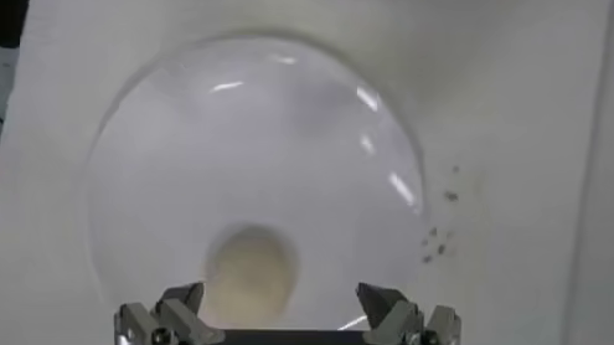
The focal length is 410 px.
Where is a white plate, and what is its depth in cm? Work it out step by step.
Pixel: (251, 137)
Edge pixels: (87, 178), (421, 185)
Apparent span = √((421 - 87)² + (185 - 178)²) = 334 px
True span ≈ 31.1 cm
Depth = focal length · true span / apparent span = 410 · 31.1 / 334 = 38.2 cm
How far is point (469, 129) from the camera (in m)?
0.42
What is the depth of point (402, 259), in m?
0.40
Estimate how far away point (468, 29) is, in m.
0.42
